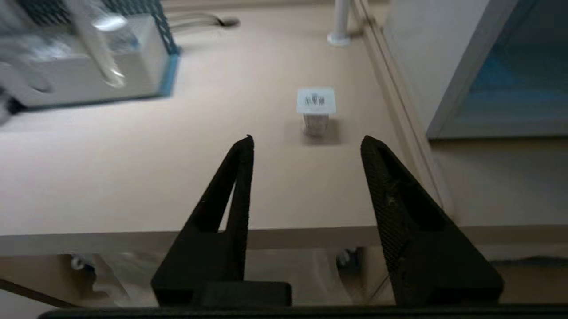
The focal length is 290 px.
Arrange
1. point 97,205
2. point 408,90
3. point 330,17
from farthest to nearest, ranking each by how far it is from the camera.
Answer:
point 330,17 → point 408,90 → point 97,205

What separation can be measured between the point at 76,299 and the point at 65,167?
0.538m

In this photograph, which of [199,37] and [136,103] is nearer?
[136,103]

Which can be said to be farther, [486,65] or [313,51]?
[313,51]

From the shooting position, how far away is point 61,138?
0.523 metres

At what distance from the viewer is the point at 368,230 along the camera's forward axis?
1.303ft

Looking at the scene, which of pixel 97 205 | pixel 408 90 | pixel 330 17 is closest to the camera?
pixel 97 205

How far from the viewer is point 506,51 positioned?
533 millimetres

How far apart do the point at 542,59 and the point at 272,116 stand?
1.623ft

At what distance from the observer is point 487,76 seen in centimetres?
49.2

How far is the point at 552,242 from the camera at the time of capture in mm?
427

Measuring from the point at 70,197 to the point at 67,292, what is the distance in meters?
0.509

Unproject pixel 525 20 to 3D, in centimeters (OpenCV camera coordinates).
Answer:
(44.0, -25.7, 52.6)

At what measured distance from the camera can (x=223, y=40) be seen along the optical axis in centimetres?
71.9

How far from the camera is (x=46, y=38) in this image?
0.521 metres

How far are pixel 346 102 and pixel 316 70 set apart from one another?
118 mm

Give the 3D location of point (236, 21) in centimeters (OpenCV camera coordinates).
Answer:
(-13.2, -37.8, 78.0)

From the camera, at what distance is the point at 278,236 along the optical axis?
40.8 centimetres

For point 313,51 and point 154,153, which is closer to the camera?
point 154,153

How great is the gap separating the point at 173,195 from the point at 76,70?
31.9cm

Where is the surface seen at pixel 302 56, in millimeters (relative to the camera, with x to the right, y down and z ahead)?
(39, -238, 657)

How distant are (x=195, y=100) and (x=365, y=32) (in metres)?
0.420

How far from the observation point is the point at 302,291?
2.520 ft
